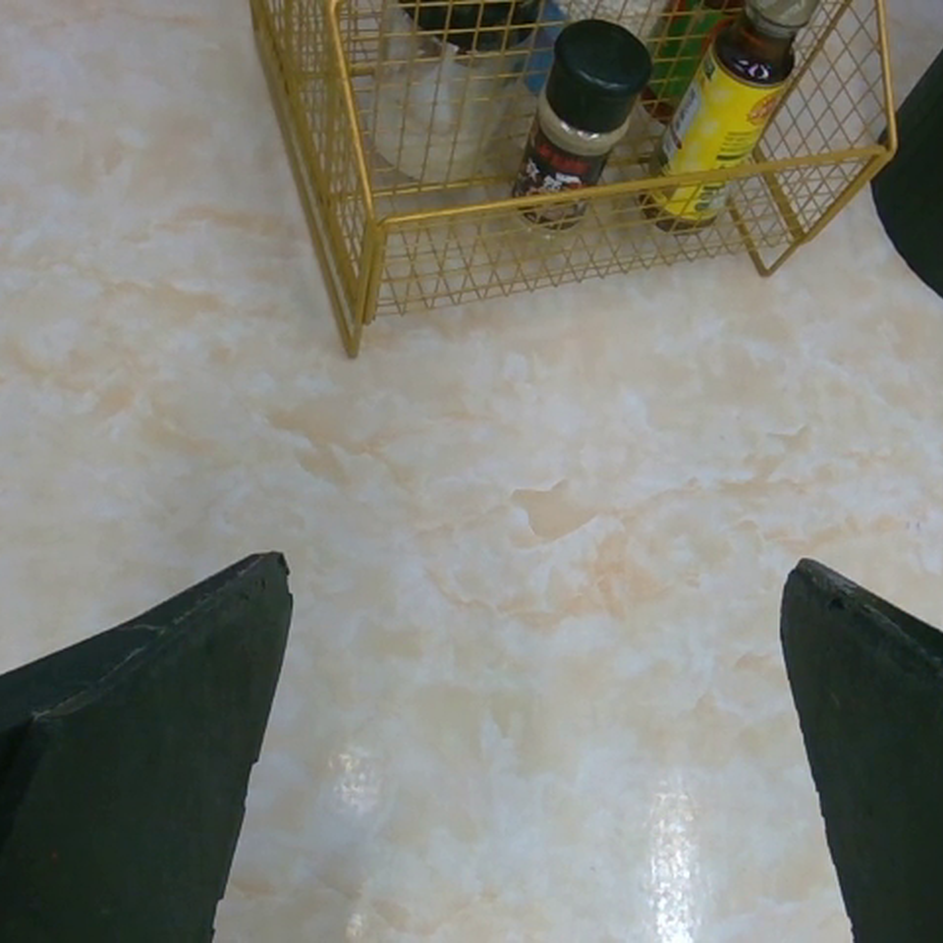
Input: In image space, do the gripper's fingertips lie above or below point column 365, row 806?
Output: Above.
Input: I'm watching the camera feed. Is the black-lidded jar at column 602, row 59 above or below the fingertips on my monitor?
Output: Above.
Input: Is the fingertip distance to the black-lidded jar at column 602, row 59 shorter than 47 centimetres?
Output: Yes.
